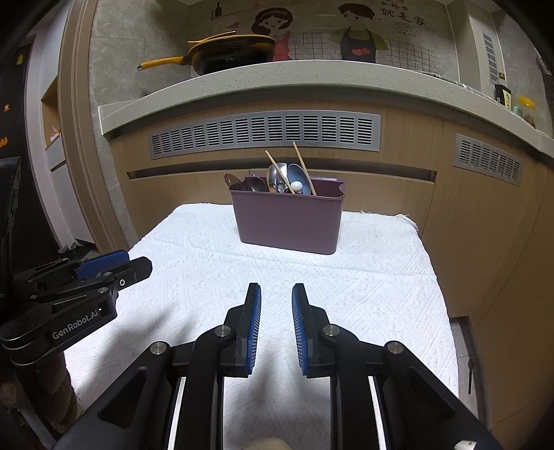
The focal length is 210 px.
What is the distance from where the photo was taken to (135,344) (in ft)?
0.692

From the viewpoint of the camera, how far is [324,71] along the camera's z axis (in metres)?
0.307

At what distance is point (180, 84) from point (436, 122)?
1.886ft

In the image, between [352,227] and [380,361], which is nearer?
[380,361]

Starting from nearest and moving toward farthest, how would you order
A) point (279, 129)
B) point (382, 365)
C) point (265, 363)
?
1. point (382, 365)
2. point (265, 363)
3. point (279, 129)

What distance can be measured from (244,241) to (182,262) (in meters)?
0.122

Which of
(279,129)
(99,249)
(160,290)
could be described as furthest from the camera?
(99,249)

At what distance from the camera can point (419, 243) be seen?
34.6cm

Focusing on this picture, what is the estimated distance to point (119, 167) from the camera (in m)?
0.558

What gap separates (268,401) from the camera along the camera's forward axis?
0.535 ft

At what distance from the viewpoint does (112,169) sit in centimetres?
54.7

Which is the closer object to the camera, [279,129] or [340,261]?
[340,261]

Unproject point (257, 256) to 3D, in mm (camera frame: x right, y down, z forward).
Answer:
(-32, 36, 362)

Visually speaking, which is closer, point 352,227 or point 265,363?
point 265,363

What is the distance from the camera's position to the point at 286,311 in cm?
26.3

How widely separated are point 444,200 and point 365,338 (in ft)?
1.344

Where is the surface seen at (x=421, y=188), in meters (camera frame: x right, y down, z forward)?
(0.337, -0.107, 0.401)

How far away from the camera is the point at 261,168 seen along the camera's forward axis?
1.579 ft

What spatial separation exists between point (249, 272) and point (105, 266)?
0.218m

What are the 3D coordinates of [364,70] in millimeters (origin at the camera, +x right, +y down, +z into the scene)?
(166, -309, 284)

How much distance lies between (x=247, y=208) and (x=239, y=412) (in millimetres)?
295

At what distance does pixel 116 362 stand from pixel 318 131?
0.529m

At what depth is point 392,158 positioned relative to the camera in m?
0.388
